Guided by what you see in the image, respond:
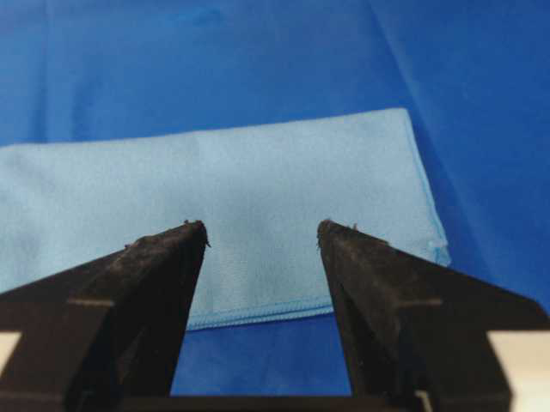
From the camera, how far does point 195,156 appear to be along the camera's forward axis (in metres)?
0.378

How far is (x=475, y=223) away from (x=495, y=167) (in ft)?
0.171

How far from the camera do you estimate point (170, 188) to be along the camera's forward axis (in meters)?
0.362

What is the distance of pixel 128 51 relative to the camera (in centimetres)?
45.4

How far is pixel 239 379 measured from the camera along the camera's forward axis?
29.9cm

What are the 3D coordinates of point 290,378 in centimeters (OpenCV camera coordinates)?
(1.0, 8.8, 29.9)

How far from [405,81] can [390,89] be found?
1.5 centimetres

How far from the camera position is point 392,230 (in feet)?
1.143

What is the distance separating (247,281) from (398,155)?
0.460ft

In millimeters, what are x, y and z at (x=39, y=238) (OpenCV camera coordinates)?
(-142, 15, 342)

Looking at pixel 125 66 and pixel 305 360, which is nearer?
pixel 305 360

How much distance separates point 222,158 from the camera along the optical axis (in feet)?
1.239

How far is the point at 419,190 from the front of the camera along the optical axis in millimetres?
367

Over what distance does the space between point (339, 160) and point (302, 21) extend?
0.159 m

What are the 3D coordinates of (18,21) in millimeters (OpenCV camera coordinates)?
(-215, -164, 474)

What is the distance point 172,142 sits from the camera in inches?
15.12

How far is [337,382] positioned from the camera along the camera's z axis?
29.8cm

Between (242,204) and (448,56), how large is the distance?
0.222 meters

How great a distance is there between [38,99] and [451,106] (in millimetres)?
310

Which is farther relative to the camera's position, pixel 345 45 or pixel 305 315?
pixel 345 45
